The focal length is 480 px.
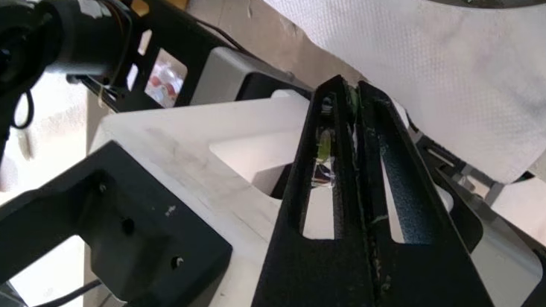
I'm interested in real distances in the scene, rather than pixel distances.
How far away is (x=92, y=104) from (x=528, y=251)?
0.657 m

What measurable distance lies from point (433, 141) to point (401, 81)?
0.204ft

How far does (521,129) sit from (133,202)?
10.98 inches

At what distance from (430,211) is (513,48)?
0.285 m

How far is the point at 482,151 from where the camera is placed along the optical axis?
1.241 ft

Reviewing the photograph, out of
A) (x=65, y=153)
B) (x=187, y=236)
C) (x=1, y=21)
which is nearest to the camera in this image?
(x=187, y=236)

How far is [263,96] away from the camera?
49.8 cm

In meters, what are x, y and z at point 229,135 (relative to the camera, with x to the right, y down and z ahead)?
(-0.029, -0.012, 0.326)

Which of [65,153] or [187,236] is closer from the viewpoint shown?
[187,236]

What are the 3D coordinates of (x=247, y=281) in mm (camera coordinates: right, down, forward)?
(-11, 59, 229)

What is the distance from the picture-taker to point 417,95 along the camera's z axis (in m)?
0.395

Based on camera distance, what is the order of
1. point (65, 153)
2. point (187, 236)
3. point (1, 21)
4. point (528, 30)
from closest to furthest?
point (187, 236), point (528, 30), point (1, 21), point (65, 153)

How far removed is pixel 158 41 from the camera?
22.17 inches

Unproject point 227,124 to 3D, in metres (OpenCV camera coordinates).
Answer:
(-0.031, -0.021, 0.340)

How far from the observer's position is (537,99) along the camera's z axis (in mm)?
332

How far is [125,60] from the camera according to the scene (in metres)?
0.588

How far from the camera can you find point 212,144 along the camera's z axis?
30.5cm

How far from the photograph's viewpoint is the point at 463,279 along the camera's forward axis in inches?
3.18

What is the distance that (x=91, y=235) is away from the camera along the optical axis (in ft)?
0.850

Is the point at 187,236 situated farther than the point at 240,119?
No

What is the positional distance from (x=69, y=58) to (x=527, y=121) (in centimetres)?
45.8

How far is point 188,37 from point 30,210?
1.116 ft

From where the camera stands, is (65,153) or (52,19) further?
(65,153)
